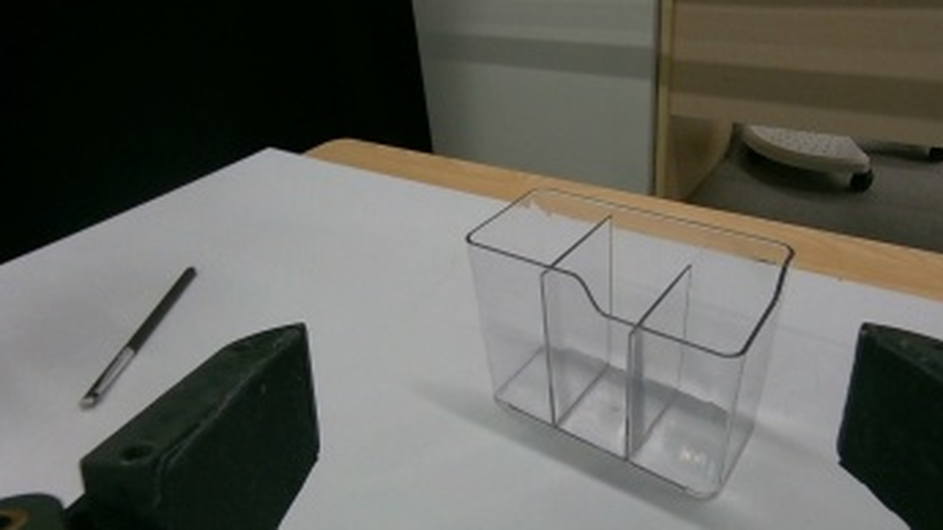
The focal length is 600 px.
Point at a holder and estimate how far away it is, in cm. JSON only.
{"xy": [632, 293], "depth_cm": 30.0}
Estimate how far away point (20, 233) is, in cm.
100.8
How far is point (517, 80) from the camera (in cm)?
164.2
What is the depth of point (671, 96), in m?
1.465
